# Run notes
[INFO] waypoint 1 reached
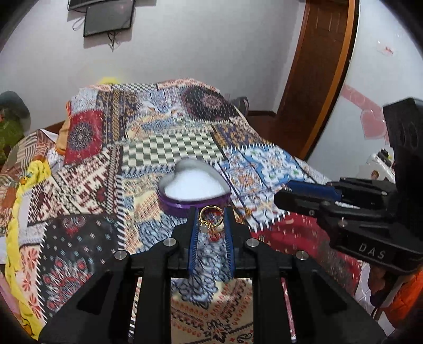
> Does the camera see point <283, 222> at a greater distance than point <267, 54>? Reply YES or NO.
NO
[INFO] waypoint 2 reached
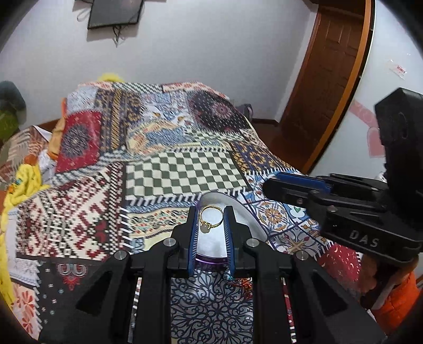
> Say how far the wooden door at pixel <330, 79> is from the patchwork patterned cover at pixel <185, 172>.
6.4 ft
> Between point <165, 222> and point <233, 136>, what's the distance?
1.5 ft
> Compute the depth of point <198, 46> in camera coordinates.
3.6 ft
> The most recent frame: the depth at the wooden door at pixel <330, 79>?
4.1 ft
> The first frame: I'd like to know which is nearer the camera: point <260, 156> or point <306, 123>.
point <260, 156>
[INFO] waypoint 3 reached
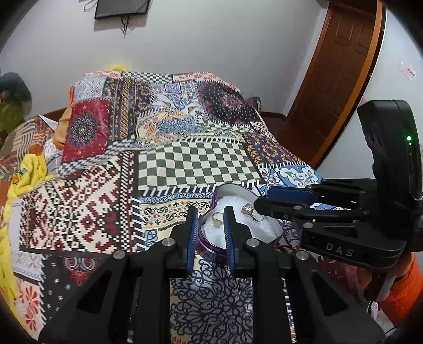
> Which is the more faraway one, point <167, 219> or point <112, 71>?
point <112, 71>
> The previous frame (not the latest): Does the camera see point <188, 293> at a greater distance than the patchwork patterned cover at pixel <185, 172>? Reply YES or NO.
NO
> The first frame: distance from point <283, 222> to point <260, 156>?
0.6 ft
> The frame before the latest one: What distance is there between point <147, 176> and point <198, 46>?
4.5 ft
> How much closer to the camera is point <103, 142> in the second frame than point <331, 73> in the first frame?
2.5 ft
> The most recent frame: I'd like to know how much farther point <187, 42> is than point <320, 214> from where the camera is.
3.0 ft
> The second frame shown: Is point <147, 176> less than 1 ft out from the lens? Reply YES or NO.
YES
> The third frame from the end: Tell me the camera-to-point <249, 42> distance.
4.2 ft
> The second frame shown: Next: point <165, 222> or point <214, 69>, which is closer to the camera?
point <165, 222>
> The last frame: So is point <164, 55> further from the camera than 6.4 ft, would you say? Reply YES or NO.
NO
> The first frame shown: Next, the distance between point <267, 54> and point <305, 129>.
3.4 ft
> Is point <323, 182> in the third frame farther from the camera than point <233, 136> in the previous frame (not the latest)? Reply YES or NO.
NO
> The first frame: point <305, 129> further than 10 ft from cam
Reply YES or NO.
NO
